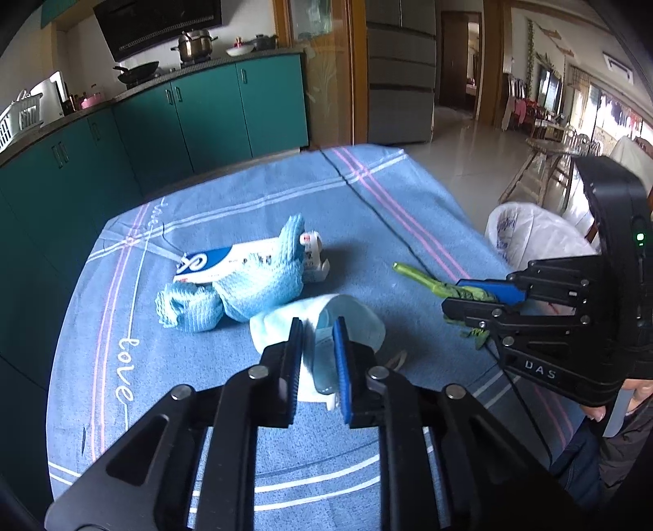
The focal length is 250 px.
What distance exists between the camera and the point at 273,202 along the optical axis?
313 millimetres

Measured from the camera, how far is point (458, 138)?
205.5 cm

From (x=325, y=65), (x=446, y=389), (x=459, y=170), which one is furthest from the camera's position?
(x=459, y=170)

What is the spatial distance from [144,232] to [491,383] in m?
0.425

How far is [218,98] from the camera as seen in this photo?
4.027 ft

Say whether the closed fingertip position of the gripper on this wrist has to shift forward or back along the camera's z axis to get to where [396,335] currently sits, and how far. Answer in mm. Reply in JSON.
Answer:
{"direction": "forward", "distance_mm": 42}

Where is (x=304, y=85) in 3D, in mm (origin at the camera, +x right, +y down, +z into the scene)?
(-80, -1207, 1404)

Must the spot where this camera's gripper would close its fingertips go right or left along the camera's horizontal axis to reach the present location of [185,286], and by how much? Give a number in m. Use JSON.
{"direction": "left", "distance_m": 0.103}

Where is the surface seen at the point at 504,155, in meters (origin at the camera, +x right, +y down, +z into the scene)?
(1.867, -1.065, 1.804)

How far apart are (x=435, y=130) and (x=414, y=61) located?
104.9 centimetres

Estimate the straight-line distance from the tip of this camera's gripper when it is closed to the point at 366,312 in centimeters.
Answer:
2.9

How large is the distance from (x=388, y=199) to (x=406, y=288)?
0.143 metres

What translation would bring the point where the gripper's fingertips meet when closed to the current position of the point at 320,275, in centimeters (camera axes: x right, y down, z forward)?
(0.3, -2.4, 7.2)

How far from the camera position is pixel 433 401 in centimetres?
6.7

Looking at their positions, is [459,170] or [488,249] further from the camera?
[459,170]

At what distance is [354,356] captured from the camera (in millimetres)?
87

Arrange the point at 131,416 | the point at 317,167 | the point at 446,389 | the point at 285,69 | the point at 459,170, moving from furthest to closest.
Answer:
the point at 459,170
the point at 285,69
the point at 317,167
the point at 131,416
the point at 446,389

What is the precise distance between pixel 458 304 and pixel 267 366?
0.456 ft

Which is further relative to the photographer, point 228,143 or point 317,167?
point 228,143

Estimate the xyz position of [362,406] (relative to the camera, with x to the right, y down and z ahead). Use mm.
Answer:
(14, 43, 65)

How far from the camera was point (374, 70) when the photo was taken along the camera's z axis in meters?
1.285

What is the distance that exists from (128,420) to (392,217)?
326mm

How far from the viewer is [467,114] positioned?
313.8cm

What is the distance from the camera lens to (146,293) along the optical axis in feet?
0.707

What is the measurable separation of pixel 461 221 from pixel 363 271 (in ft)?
0.484

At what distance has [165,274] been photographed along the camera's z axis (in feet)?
0.769

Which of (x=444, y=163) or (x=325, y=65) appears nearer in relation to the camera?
(x=325, y=65)
